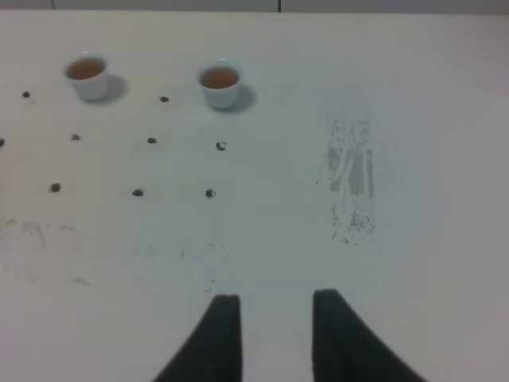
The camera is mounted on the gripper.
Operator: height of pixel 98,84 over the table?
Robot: 2.9 centimeters
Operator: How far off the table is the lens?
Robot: 36.3 centimeters
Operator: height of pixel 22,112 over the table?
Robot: 0.0 centimeters
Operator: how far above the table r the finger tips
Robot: 25.2 centimeters
